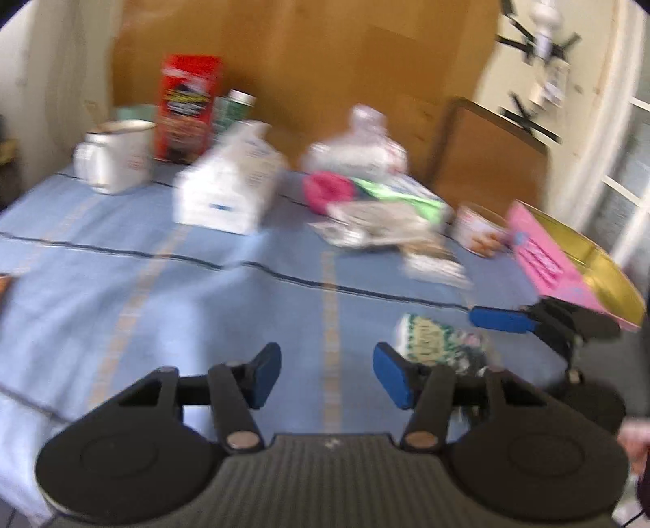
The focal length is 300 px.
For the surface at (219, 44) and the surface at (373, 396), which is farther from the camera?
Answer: the surface at (219, 44)
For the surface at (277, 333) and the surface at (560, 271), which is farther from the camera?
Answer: the surface at (560, 271)
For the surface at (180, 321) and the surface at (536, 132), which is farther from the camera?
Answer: the surface at (536, 132)
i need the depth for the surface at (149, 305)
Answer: 192 mm
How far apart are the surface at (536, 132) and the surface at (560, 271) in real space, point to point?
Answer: 468 mm
